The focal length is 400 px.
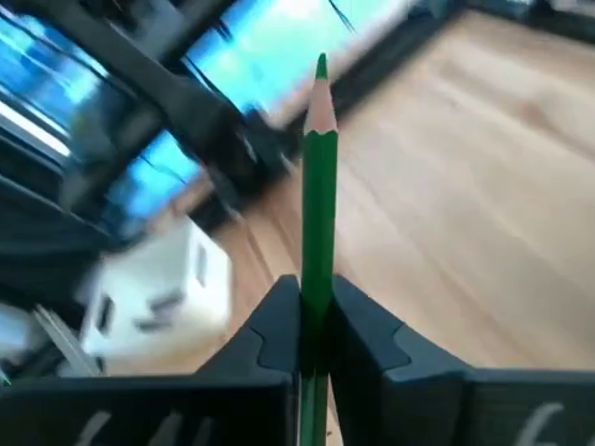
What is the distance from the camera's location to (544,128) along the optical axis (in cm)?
38.7

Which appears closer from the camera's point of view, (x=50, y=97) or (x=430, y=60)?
(x=430, y=60)

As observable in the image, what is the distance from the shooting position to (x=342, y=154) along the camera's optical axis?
533 mm

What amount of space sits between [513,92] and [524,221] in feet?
0.52

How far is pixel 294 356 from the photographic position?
6.4cm

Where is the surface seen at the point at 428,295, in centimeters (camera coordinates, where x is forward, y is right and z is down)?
(36.7, 11.7, 6.5)

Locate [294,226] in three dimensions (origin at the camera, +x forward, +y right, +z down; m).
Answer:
(0.513, -0.005, 0.004)

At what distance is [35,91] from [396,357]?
3566mm

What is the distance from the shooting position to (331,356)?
8.7 centimetres

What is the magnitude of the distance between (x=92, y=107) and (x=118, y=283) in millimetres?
768

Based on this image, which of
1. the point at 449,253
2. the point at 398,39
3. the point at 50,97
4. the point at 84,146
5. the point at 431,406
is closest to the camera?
the point at 431,406

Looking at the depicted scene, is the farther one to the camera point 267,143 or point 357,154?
point 267,143

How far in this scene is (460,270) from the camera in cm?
36.3

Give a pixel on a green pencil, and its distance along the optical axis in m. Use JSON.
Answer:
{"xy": [317, 186], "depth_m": 0.081}

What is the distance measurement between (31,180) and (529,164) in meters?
3.18

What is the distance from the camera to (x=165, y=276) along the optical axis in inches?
21.84

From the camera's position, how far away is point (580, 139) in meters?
0.36

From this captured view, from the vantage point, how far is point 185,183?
2.407 feet
